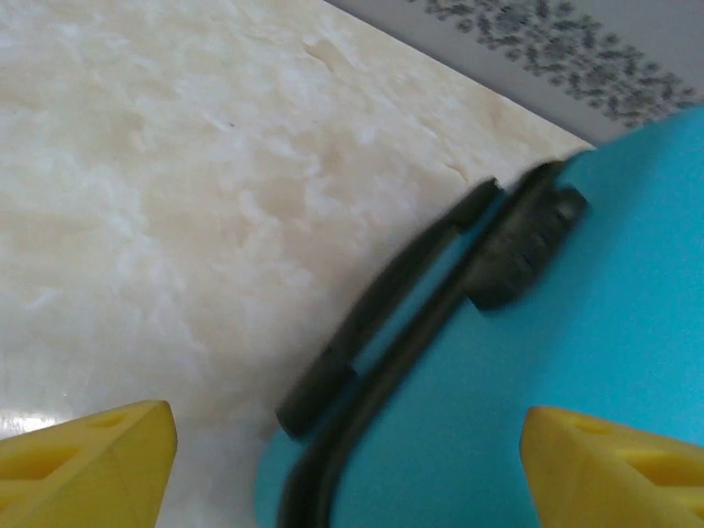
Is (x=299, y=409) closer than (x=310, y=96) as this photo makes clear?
Yes

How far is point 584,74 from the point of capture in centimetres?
42.6

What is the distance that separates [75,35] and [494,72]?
1.200 ft

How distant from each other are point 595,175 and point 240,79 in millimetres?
249

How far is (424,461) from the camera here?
0.471 ft

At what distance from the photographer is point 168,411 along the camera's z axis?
9.2cm

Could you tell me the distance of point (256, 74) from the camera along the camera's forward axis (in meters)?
0.33

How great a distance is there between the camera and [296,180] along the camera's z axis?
0.32m

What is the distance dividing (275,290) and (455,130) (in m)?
0.24

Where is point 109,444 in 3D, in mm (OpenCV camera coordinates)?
(-39, 29, 70)

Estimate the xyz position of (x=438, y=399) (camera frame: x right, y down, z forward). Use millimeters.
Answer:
(35, 49, 160)

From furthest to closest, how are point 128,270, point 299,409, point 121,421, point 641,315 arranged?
point 128,270 > point 299,409 > point 641,315 > point 121,421

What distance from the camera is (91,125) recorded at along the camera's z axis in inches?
10.55

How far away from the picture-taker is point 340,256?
323 mm

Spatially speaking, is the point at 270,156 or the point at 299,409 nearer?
the point at 299,409

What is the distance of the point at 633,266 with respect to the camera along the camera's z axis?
0.16 m
